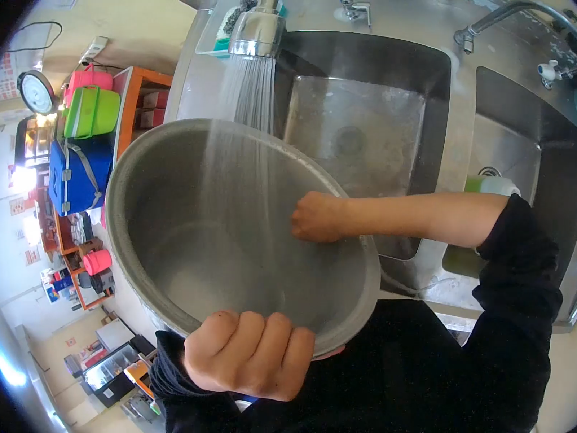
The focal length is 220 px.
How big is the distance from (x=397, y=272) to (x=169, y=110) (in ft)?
2.374

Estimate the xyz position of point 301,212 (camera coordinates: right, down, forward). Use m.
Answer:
(0.020, -0.005, 0.325)

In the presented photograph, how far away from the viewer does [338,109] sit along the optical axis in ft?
2.156

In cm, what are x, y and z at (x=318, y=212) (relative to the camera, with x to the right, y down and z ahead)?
(4.1, -0.6, 30.2)

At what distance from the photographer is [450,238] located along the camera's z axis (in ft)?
0.647

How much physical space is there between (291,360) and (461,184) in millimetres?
411

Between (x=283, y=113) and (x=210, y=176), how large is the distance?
460 mm

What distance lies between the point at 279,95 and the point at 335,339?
29.50 inches

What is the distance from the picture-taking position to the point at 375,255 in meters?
0.299

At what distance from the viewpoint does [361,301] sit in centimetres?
23.4

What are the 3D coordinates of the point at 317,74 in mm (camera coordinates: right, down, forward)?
(93, -489, 648)

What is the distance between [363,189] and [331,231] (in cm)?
45.1

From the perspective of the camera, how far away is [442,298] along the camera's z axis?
0.370m

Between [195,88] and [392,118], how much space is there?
0.589 metres

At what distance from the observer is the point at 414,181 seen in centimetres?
60.4

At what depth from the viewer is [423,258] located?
0.380 m

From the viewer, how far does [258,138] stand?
1.246 ft

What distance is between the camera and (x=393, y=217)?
0.772 ft
